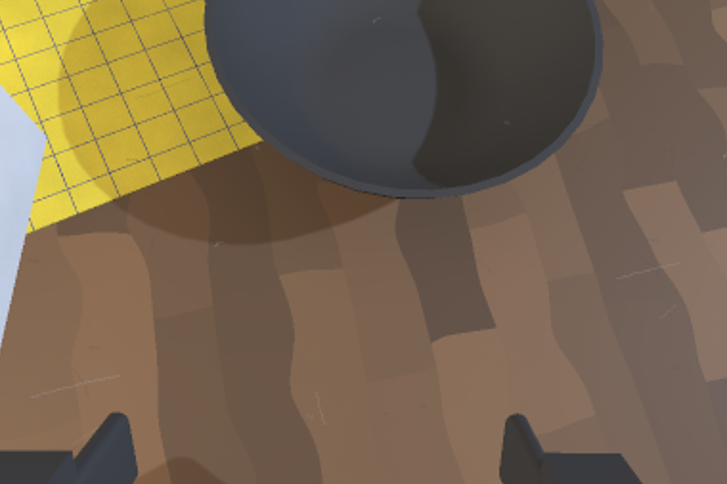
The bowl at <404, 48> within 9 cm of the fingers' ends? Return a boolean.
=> False
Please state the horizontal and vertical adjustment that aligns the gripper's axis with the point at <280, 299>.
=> 1.9 cm left and 1.2 cm up, then it's aligned.
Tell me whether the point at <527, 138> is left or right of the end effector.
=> Hmm, right.
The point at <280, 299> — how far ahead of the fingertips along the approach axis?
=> 7.1 cm forward.
